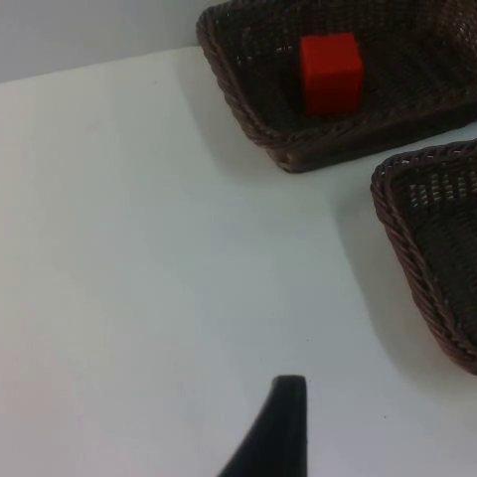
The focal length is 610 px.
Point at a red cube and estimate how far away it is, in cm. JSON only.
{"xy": [331, 59], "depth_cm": 53.6}
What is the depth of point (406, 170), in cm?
48.3
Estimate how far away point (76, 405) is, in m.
0.43
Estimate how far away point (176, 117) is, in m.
0.59
